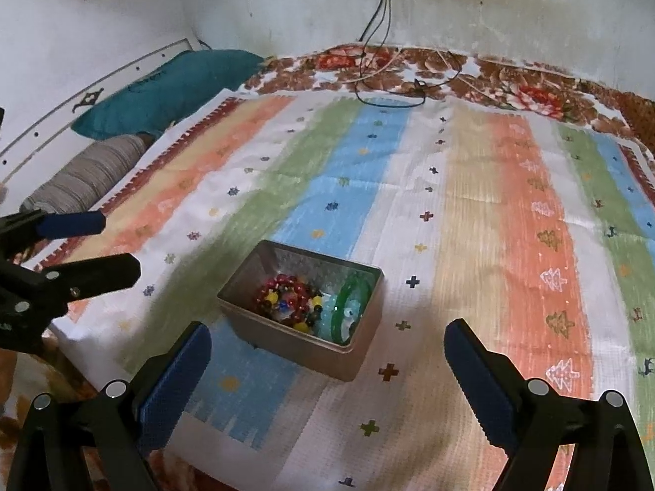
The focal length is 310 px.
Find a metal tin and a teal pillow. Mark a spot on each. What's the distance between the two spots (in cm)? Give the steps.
Metal tin: at (339, 362), depth ≈ 24.4 cm
Teal pillow: at (185, 83), depth ≈ 81.9 cm
Offset across the image ≈ 79.2 cm
Depth offset = 81.9 - 24.4 = 57.5 cm
Total distance = sqrt(offset across the image^2 + depth offset^2) = sqrt(79.2^2 + 57.5^2) = 97.9 cm
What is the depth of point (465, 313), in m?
0.303
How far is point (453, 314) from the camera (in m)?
0.304
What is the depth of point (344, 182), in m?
0.498
